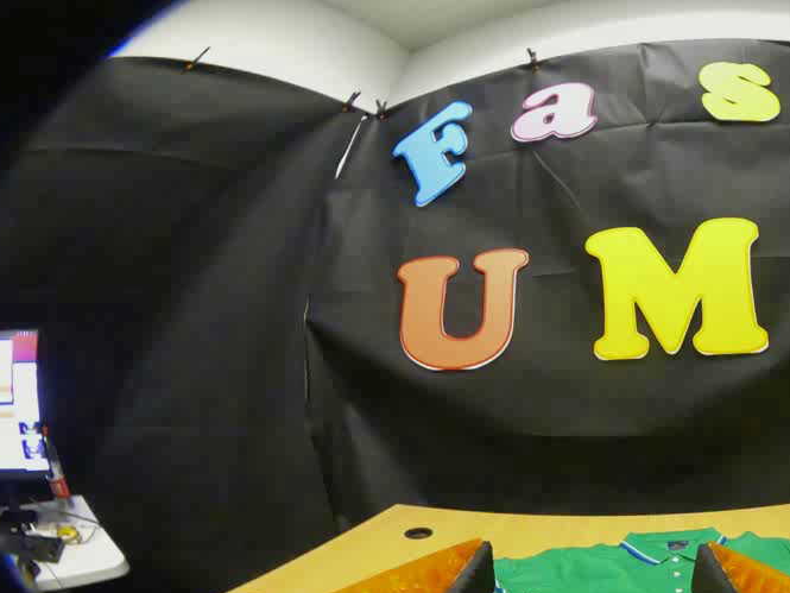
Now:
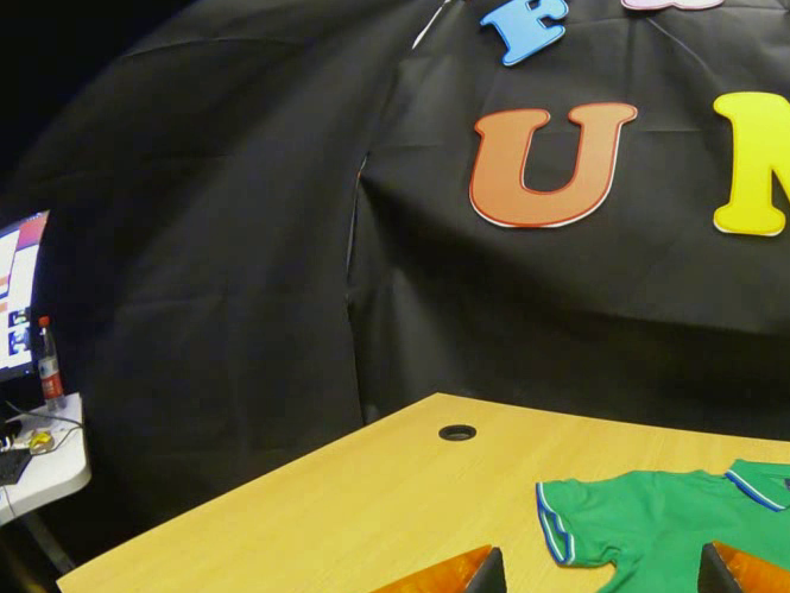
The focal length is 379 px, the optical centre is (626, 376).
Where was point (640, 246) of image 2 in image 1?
[537, 378]
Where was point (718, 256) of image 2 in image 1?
[601, 379]
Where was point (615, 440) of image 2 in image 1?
[538, 529]
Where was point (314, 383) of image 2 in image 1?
[294, 496]
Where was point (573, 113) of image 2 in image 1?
[477, 261]
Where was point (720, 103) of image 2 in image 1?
[590, 244]
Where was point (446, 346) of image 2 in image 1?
[398, 467]
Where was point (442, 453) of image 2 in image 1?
[406, 549]
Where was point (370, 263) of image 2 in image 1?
[327, 393]
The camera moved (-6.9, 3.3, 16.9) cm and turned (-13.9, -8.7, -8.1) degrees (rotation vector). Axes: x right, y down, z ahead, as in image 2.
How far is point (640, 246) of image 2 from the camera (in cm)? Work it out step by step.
Same point in image 1: (537, 378)
Lens distortion: too large to triangulate
Depth by eye: about 52.5 cm
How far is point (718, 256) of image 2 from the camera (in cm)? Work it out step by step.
Same point in image 1: (601, 379)
Lens distortion: too large to triangulate
Depth by eye: about 50.2 cm
